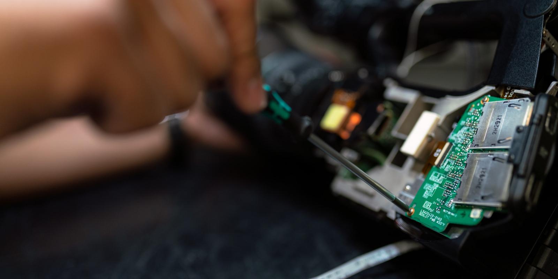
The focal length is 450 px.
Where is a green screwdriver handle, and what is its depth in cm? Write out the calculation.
Location: (286, 115)
Edges: (263, 86), (309, 135)
Span in pixels = sqrt((309 - 263)**2 + (135 - 86)**2) = 67 px
True span ~ 3.6 cm
Distance = focal length * true span / span in pixels = 450 * 3.6 / 67 = 24.2 cm
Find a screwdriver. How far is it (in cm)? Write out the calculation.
Location: (307, 133)
Edges: (263, 89), (412, 213)
Span in pixels = sqrt((412 - 263)**2 + (213 - 89)**2) = 194 px
True span ~ 10.1 cm
Distance = focal length * true span / span in pixels = 450 * 10.1 / 194 = 23.4 cm
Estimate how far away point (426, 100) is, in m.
0.246
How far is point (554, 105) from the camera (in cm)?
18.2
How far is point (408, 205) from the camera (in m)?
0.215
